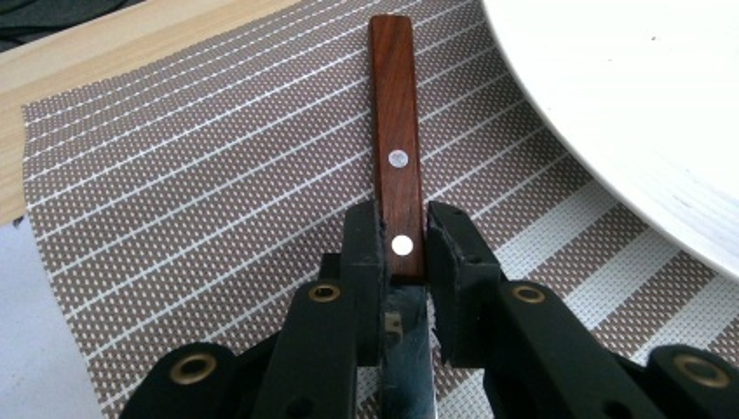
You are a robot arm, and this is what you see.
What's the distance between pixel <302, 287> and pixel <441, 110>? Report lengths in cm. Just the number.
=> 8.9
Can you tell me whether pixel <33, 37> or pixel <135, 238> is closer to the camera?
=> pixel <135, 238>
Could you figure out which of pixel <302, 287> and pixel <16, 171> is farther away?
=> pixel <16, 171>
the depth at pixel <699, 278>? Report lengths in cm. Just the number.
=> 11.6
What is the distance between the camera and pixel <581, 208>? Report lengths in cm. Just the number.
=> 12.3
If you stretched a string from pixel <16, 171> straight to pixel <135, 238>, how long would it be? Report lengths in cm. Just the number.
=> 5.1
